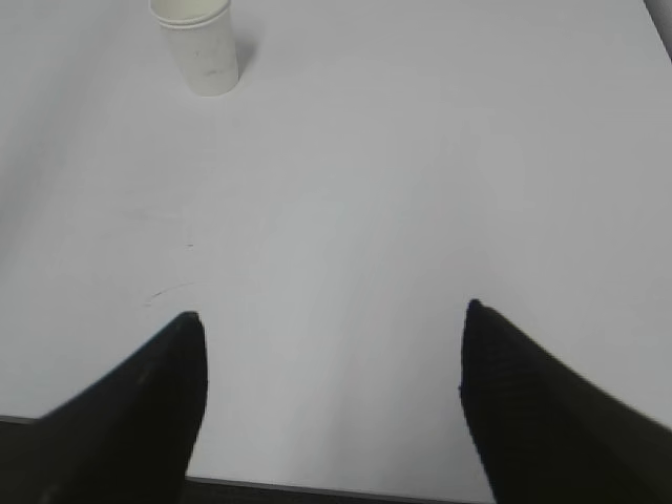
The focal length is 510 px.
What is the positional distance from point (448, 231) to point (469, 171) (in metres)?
0.07

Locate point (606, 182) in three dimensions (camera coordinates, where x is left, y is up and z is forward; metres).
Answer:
(-0.220, 0.042, 0.426)

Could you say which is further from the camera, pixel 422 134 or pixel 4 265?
pixel 422 134

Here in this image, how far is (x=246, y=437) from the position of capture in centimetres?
32.2

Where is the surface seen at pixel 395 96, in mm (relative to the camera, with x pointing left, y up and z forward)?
(-55, 133, 501)

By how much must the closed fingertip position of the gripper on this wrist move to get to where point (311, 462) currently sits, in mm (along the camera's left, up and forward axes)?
(15, -113, 191)

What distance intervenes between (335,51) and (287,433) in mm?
388

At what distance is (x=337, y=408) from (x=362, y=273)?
10.1cm

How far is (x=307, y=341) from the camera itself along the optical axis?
1.170 feet

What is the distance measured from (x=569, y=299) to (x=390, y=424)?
156 millimetres

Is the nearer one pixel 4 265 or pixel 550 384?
pixel 550 384

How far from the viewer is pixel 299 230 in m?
0.41

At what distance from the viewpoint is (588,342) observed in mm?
347

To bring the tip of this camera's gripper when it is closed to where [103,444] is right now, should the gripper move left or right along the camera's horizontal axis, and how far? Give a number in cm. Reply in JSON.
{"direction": "left", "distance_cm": 3.1}

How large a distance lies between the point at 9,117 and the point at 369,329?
0.41 metres

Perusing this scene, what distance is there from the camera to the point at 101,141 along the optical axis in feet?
1.58

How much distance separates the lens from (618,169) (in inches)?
17.03

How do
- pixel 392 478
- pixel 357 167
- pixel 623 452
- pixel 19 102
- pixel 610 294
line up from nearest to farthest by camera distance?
pixel 623 452, pixel 392 478, pixel 610 294, pixel 357 167, pixel 19 102

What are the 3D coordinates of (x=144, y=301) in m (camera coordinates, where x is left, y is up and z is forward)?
(0.143, -0.051, 0.380)

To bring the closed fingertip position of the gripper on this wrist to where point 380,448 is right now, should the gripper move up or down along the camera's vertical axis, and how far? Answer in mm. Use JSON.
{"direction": "down", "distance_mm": 106}

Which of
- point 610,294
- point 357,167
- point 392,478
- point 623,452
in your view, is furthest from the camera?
point 357,167

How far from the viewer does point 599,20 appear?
556 mm

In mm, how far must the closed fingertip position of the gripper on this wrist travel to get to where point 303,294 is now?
259

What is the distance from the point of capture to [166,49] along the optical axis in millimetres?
561

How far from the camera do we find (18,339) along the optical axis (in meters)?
0.37

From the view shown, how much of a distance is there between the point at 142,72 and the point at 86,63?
0.218 ft
